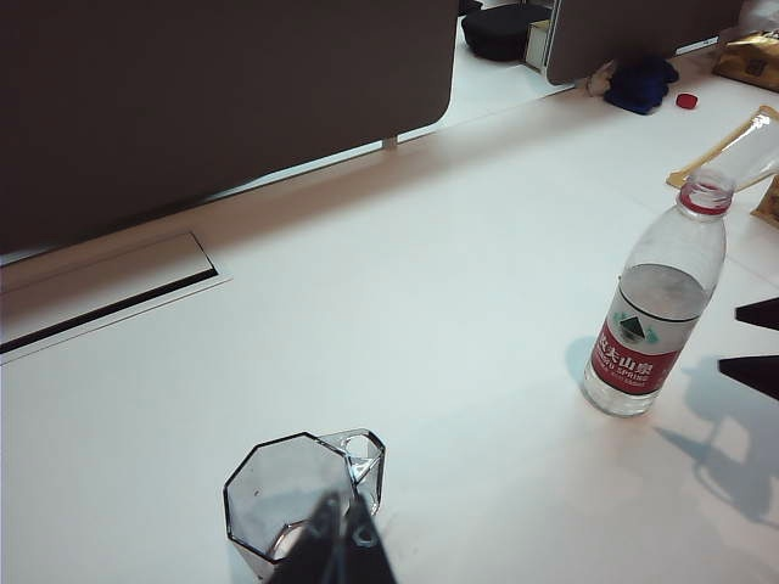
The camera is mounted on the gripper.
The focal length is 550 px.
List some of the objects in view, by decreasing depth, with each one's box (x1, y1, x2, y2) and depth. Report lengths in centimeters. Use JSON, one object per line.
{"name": "brown snack bag", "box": [713, 30, 779, 91], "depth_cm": 98.6}
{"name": "red bottle cap", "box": [676, 94, 697, 109], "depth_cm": 94.0}
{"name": "dark blue cloth", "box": [604, 57, 679, 114], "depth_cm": 93.3}
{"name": "plastic water bottle", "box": [583, 168, 735, 416], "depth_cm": 38.5}
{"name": "clear glass mug", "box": [223, 428, 386, 579], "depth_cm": 37.8}

